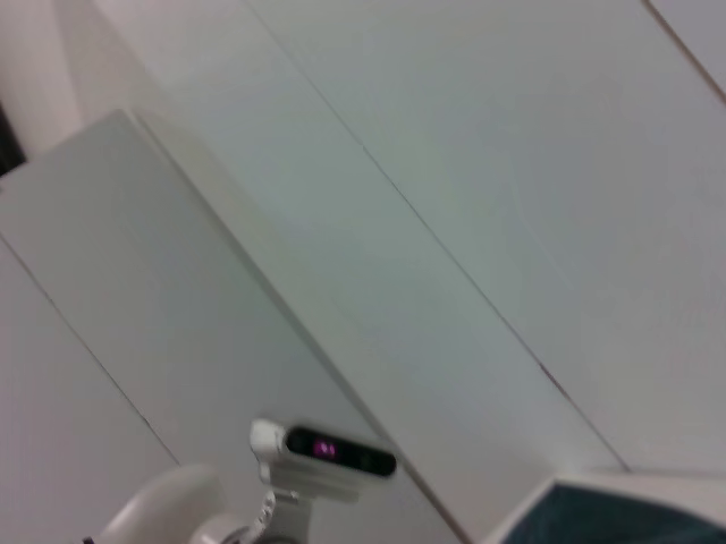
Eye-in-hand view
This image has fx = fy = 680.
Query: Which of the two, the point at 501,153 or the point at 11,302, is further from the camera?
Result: the point at 11,302
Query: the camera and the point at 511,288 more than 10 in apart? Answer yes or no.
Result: yes
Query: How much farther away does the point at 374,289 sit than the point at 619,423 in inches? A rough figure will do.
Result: 10 in
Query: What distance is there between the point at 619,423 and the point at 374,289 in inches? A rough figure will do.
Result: 15 in
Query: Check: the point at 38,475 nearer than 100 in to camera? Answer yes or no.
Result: yes
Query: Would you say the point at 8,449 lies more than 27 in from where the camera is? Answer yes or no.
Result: yes
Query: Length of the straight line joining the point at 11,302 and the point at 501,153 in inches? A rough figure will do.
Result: 45 in
